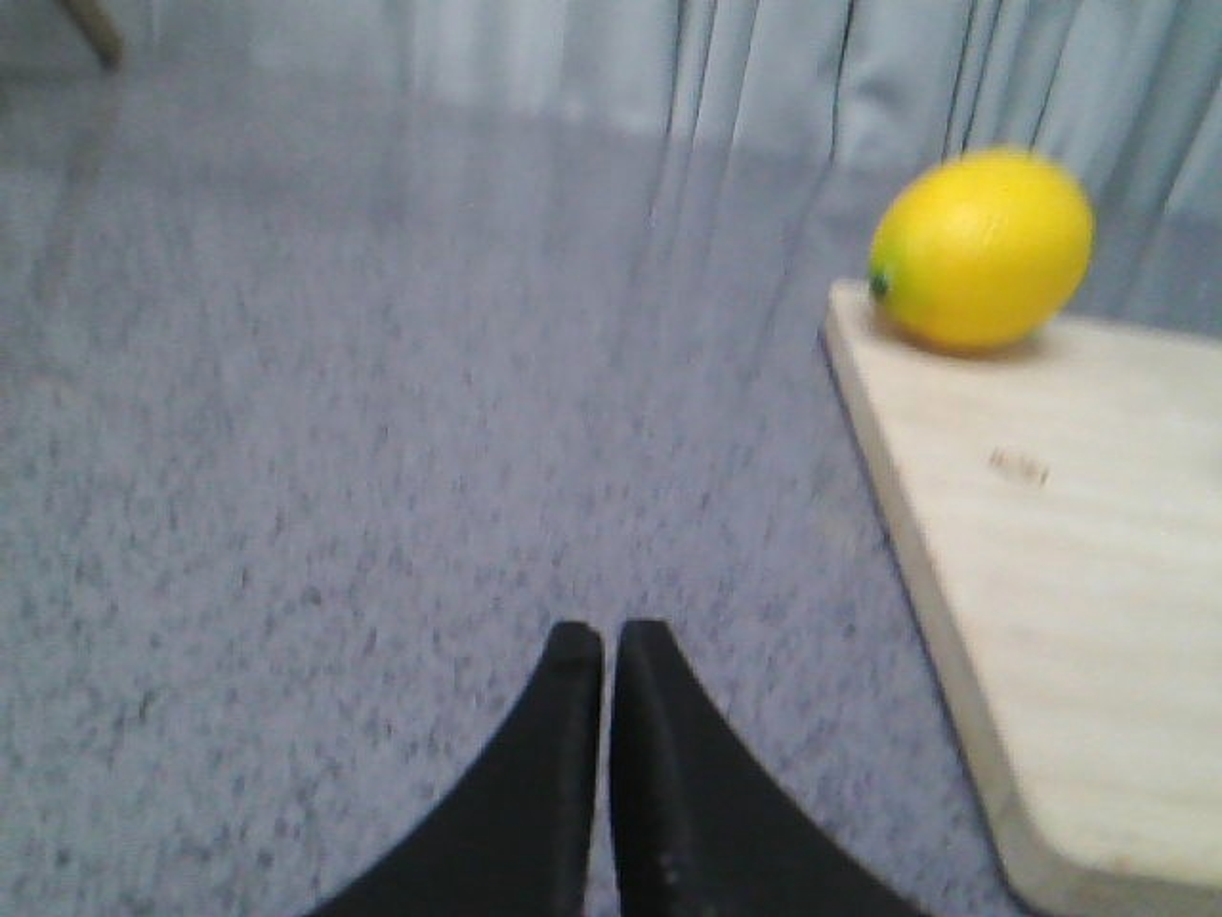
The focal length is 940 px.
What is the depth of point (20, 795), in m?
0.172
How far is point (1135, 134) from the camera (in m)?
0.704
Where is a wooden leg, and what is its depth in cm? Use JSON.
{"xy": [111, 39], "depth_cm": 62.1}
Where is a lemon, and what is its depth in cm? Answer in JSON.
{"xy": [982, 247], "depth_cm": 33.3}
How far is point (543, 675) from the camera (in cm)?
9.6
